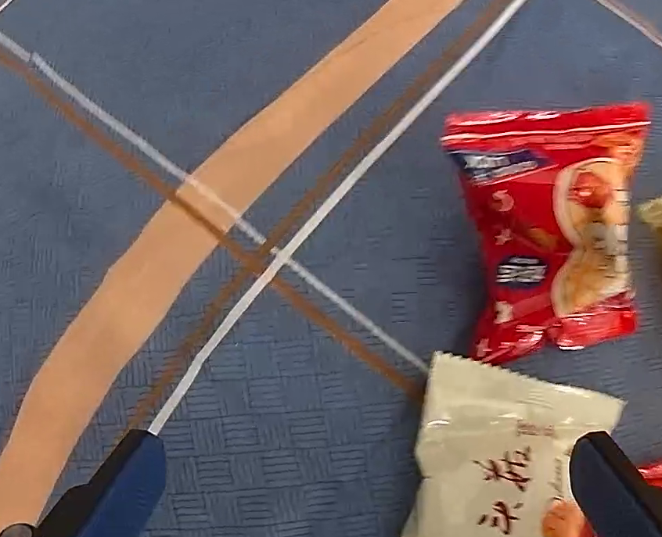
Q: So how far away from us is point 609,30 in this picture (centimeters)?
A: 19.9 cm
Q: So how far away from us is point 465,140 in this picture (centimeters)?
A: 11.7 cm
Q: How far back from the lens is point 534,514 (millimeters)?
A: 117 mm
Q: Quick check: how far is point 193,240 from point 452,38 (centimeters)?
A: 13.8 cm
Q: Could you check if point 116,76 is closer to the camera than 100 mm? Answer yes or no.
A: No
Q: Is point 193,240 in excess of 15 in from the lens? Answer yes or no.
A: No
